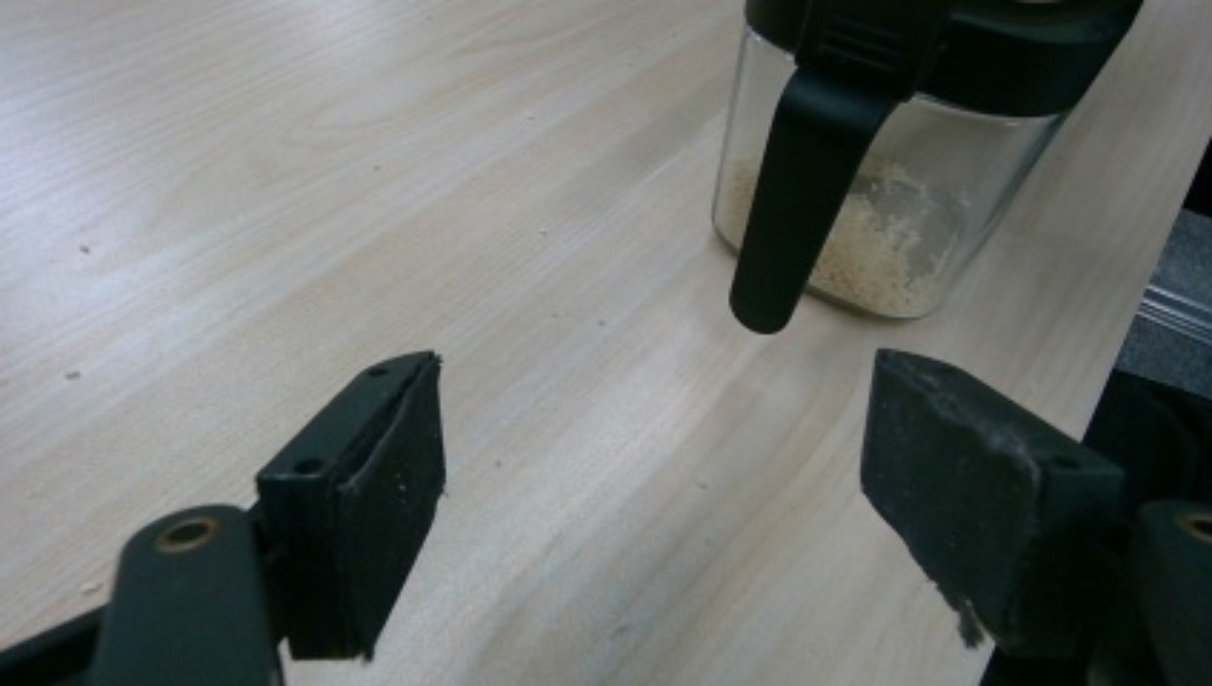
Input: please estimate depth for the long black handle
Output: 11 cm
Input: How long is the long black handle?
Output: 6 cm
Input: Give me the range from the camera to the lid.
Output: 11 cm
